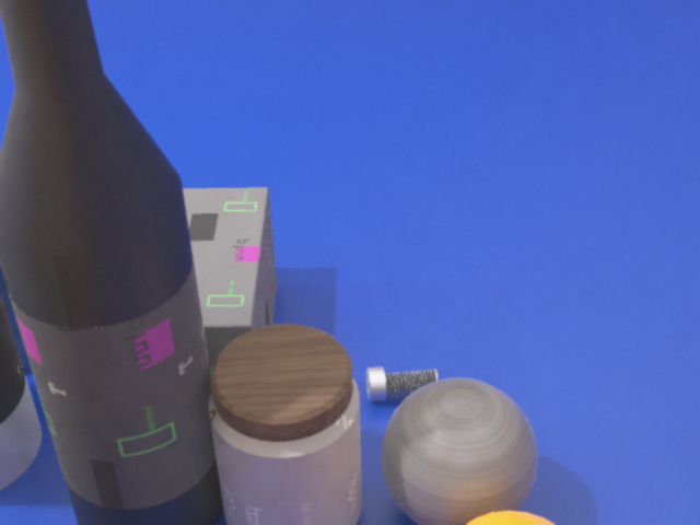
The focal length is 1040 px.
1. Could you check if the ball at (458, 453) is closer to the camera than 200 mm?
Options: No | Yes
No
2. Could you check if the spot at (261, 174) is closer to the camera than 2000 mm?
Options: Yes | No
Yes
3. Could you check if the bolt at (396, 382) is closer to the camera than 760 mm?
Options: Yes | No
Yes
4. Could you check if the jar at (287, 429) is closer to the camera than 200 mm?
Options: Yes | No
No
5. Could you check if the spot at (257, 267) is closer to the camera than 200 mm?
Options: No | Yes
No
